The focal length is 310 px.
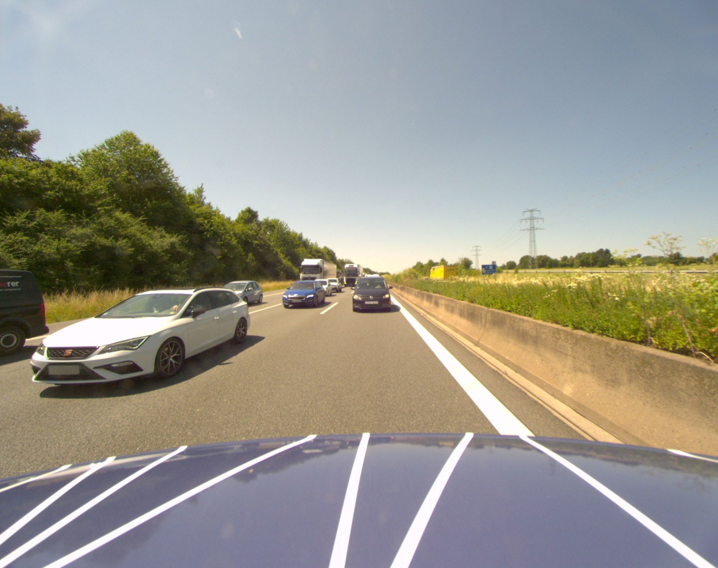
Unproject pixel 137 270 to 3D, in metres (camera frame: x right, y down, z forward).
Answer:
(-16.73, -1.03, 23.57)

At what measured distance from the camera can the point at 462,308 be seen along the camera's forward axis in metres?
8.49

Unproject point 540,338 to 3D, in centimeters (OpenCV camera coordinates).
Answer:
(266, 80, 441)

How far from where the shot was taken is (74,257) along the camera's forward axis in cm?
1758

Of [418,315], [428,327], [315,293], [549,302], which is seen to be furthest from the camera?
[315,293]

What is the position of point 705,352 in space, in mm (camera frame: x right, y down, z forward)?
(2987, 590, 2551)

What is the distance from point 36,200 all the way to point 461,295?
24.5 meters

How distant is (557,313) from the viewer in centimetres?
525

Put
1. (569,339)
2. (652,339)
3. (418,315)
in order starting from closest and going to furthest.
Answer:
1. (652,339)
2. (569,339)
3. (418,315)

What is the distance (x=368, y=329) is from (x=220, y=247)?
29.1 meters

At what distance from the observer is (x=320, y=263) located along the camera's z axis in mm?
38791

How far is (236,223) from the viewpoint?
54070 millimetres

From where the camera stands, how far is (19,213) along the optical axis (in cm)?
1765

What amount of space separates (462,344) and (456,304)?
202 cm

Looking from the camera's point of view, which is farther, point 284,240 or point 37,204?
point 284,240

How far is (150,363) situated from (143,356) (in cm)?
15

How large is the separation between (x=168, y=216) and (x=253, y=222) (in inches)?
1189

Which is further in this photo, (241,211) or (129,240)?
(241,211)

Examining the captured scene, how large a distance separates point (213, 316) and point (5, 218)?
18.7m

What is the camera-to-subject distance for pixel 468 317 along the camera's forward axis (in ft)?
25.6

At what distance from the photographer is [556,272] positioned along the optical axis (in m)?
45.8

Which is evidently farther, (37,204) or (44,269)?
(37,204)

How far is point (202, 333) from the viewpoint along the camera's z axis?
595cm
